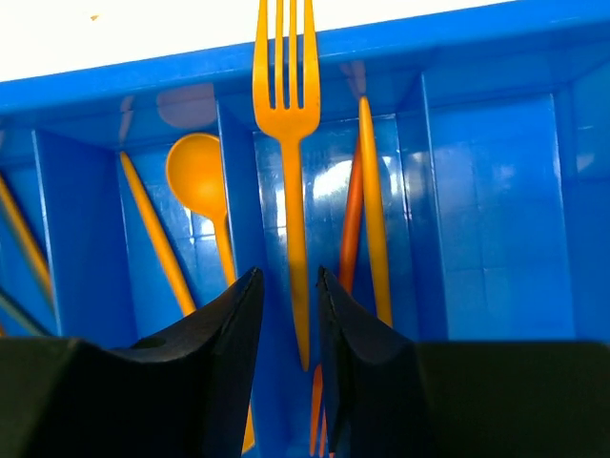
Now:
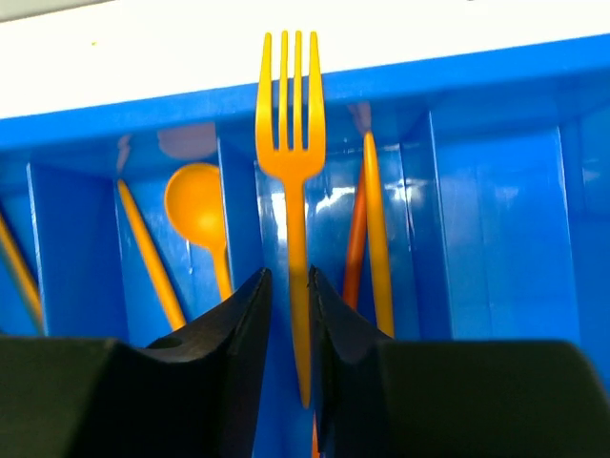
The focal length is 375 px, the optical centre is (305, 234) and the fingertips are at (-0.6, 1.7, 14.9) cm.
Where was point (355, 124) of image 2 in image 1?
[351, 88]
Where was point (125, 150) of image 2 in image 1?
[127, 115]
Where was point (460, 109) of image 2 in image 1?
[453, 71]
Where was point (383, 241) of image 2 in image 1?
[380, 216]
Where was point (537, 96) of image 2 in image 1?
[528, 56]
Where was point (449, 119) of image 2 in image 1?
[443, 84]
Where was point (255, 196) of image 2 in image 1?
[255, 167]
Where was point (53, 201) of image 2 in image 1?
[59, 170]
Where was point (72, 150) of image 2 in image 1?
[76, 115]
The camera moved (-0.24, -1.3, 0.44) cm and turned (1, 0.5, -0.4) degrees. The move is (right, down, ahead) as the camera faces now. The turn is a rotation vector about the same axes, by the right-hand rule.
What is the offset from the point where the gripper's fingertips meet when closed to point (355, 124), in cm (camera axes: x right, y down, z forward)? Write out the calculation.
Same point in image 1: (351, 88)
Lens distortion: small
Corrected for the turn = (351, 88) rotated by (-1, -0.5, 0.4) degrees = (348, 96)
Disparity in y = 96 − 124 = -28 px
Pixels from centre = 96 − 234 = -138 px
Depth = (focal length × move down − pixels from centre × move ahead) / disparity = (375 × (-1.3) − (-138) × 0.44) / (-28) = (-487.5 − (-60.72)) / (-28) = -426.78 / (-28) = 15.2 cm
Right of the camera = (x − centre x) × depth / focal length = (355 − 305) × 15.2 / 375 = 2.0 cm
Down from the camera = (y − centre y) × depth / focal length = (124 − 234) × 15.2 / 375 = -4.5 cm
From the fingertips = (right, down, depth) − fingertips = (2.0, -4.5, 15.2) − (-0.6, 1.7, 14.9) = (2.6, -6.2, 0.3) cm
Between the fingers? no
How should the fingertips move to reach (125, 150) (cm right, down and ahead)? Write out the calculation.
Same point in image 1: (127, 115)
Lens distortion: small
Corrected for the turn = (127, 115) rotated by (-1, -0.5, 0.4) degrees = (125, 120)
Disparity in y = 120 − 150 = -30 px
Pixels from centre = 120 − 234 = -114 px
Depth = (focal length × move down − pixels from centre × move ahead) / disparity = (375 × (-1.3) − (-114) × 0.44) / (-30) = (-487.5 − (-50.16)) / (-30) = -437.34 / (-30) = 14.6 cm
Right of the camera = (x − centre x) × depth / focal length = (125 − 305) × 14.6 / 375 = -7.0 cm
Down from the camera = (y − centre y) × depth / focal length = (150 − 234) × 14.6 / 375 = -3.3 cm
From the fingertips = (right, down, depth) − fingertips = (-7.0, -3.3, 14.6) − (-0.6, 1.7, 14.9) = (-6.4, -5.0, -0.3) cm
Between the fingers? no
